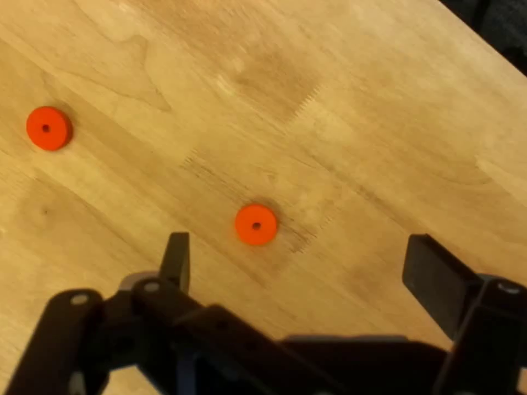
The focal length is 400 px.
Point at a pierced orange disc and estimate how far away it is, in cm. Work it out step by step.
Location: (256, 220)
Edges: (235, 224), (277, 224)
Apparent size = 277 - 235 = 42 px
True size ~ 3.7 cm
Depth = focal length * true size / apparent size = 400 * 3.7 / 42 = 35.2 cm
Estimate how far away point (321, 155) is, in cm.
34.0
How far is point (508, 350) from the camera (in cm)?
8.4
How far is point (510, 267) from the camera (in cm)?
35.5
